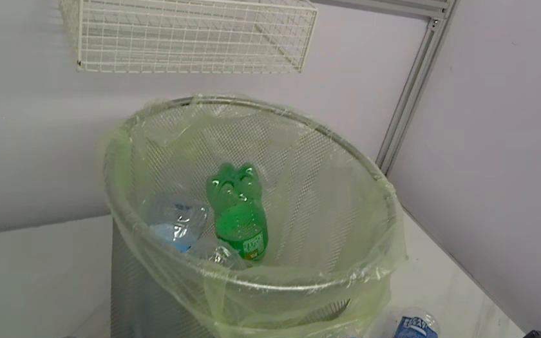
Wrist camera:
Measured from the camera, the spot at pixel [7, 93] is 577 mm away.
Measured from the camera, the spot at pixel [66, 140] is 648 mm away.
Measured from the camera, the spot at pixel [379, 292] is 343 mm away.
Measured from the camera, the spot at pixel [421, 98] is 943 mm away.
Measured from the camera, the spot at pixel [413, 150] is 980 mm away.
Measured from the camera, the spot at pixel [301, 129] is 502 mm away.
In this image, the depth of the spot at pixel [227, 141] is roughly 513 mm.
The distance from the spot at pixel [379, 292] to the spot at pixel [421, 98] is 695 mm.
